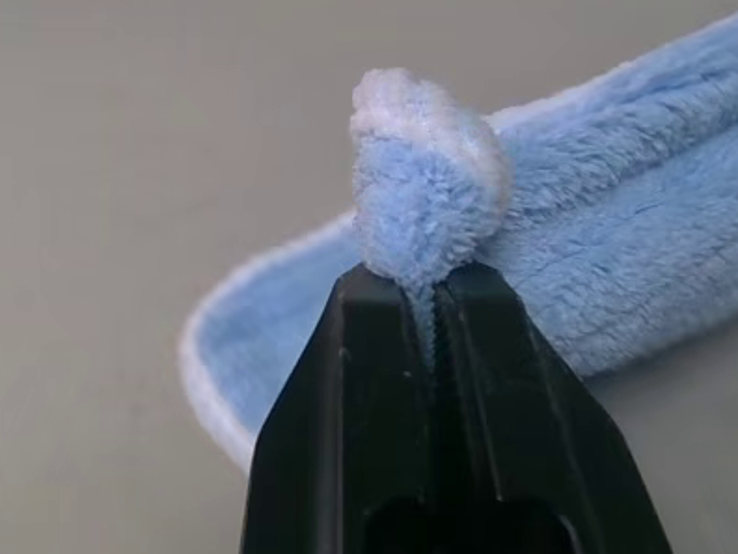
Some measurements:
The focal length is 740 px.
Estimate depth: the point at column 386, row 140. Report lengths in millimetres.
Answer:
92 millimetres
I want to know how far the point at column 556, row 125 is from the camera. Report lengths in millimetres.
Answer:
108 millimetres
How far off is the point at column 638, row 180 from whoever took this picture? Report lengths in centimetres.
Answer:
11.0 centimetres
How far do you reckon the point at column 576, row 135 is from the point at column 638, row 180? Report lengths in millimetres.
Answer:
12 millimetres
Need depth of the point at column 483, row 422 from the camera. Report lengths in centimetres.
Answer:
6.7 centimetres
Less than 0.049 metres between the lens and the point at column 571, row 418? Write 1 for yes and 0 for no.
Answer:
0
